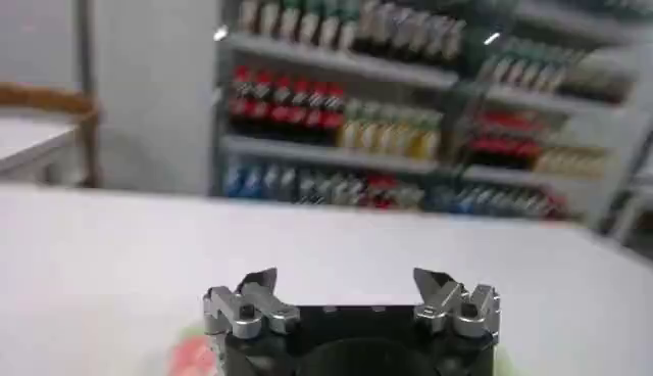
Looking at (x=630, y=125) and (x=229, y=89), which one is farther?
(x=630, y=125)

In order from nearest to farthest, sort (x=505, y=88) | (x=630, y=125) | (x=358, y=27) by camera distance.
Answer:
(x=358, y=27) < (x=505, y=88) < (x=630, y=125)

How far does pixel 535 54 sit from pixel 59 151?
172.5 centimetres

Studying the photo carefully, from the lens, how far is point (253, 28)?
1.168 meters

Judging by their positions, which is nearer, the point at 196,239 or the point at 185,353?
the point at 185,353

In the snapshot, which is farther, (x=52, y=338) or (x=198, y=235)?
(x=198, y=235)

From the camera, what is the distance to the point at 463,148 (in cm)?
135.6

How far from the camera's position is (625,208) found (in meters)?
1.594

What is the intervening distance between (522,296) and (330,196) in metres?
0.994

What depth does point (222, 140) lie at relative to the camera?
122.8 cm

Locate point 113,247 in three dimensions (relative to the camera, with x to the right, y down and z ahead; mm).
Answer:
(-255, 66, 399)

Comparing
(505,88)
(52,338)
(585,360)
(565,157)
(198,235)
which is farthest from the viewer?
(565,157)

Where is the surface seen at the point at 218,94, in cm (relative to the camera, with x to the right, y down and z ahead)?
(-35.3, -31.7, 109.3)

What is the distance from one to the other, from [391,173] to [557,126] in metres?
1.188

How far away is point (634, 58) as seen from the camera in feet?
6.433

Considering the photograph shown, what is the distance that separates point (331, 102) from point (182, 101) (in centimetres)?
84.0

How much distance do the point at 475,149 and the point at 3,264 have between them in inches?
61.05

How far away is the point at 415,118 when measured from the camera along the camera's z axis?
139.7 centimetres

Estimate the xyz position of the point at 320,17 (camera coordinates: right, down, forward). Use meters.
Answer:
(-0.024, -0.627, 1.208)

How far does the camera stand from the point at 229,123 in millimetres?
1288

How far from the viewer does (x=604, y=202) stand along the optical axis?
239.6 centimetres

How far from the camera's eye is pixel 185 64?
5.321ft

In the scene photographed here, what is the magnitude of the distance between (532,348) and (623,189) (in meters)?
2.781
